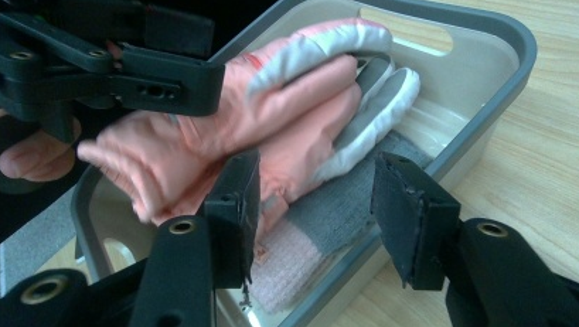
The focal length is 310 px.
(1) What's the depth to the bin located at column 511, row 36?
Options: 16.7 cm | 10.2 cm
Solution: 16.7 cm
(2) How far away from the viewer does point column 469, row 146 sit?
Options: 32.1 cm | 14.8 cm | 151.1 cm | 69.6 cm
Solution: 14.8 cm
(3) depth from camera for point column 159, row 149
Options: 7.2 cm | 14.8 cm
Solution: 14.8 cm
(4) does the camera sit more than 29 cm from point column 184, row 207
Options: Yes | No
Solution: No
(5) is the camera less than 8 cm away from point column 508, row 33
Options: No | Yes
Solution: No
